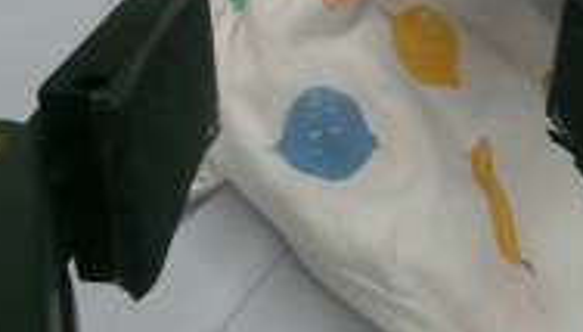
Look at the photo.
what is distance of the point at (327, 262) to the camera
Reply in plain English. The point at (327, 262) is at a depth of 18.3 centimeters.
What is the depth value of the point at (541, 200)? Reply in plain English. The camera is separated from the point at (541, 200) by 22.1 centimeters.
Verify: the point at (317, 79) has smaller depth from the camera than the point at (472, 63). yes
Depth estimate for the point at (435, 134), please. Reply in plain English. The depth at the point at (435, 134) is 20.8 centimeters.
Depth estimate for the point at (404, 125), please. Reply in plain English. The camera sees the point at (404, 125) at a depth of 20.3 centimeters.
